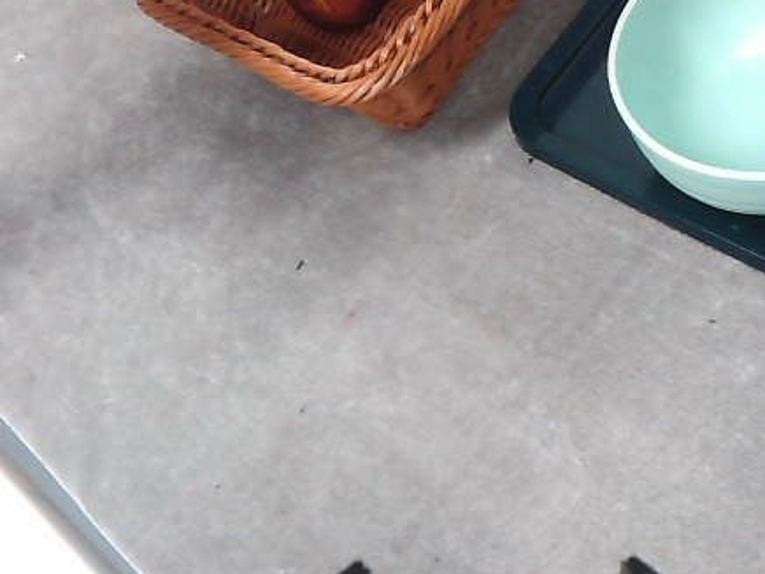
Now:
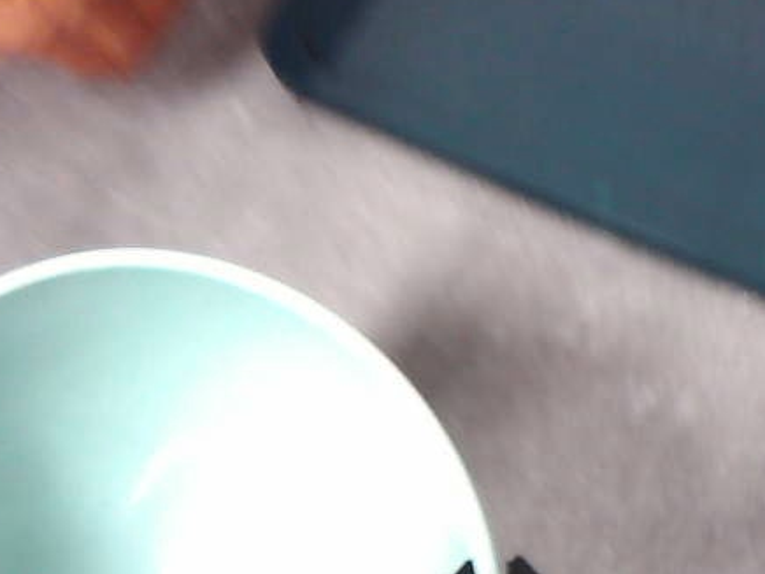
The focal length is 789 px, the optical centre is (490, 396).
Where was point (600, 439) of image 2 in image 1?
[710, 400]
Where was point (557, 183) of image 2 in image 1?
[703, 224]
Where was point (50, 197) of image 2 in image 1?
[351, 204]
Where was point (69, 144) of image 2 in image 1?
[368, 171]
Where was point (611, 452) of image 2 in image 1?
[716, 409]
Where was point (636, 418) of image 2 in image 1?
[737, 388]
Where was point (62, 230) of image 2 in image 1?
[357, 226]
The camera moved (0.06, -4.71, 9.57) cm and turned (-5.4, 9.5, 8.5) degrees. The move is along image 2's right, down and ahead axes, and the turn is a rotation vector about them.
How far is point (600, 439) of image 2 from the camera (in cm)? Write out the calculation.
In image 1: (710, 400)
Lens distortion: small
With the camera's turn undone = (710, 400) rotated by (5.4, -9.5, -8.5) degrees = (568, 304)
Shift in y = 304 - 439 = -135 px
Pixels from centre = 304 - 396 = -92 px
Depth = (focal length * move down - pixels from centre * move ahead) / shift = (789 * (-4.71) - (-92) * 9.57) / (-135) = (-3716.19 - (-880.44)) / (-135) = -2835.75 / (-135) = 21.0 cm
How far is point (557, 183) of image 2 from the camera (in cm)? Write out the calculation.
In image 1: (703, 224)
Lens distortion: small
With the camera's turn undone = (703, 224) rotated by (5.4, -9.5, -8.5) degrees = (539, 130)
Shift in y = 130 - 183 = -53 px
Pixels from centre = 130 - 396 = -266 px
Depth = (focal length * move down - pixels from centre * move ahead) / shift = (789 * (-4.71) - (-266) * 9.57) / (-53) = (-3716.19 - (-2545.62)) / (-53) = -1170.57 / (-53) = 22.1 cm
